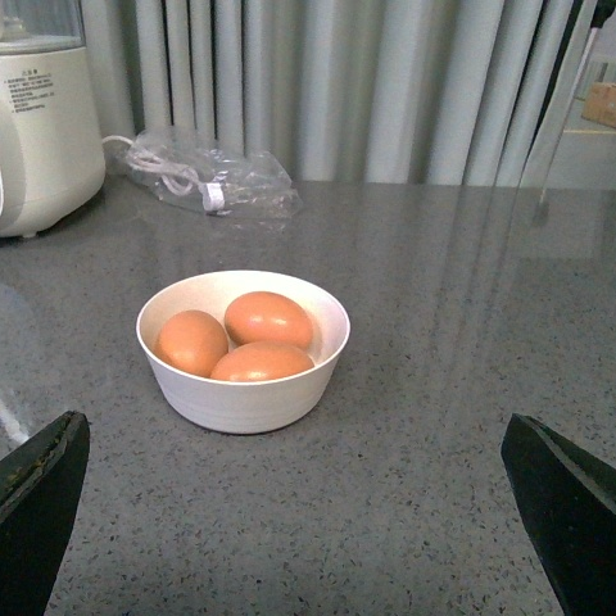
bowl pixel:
<239, 397>
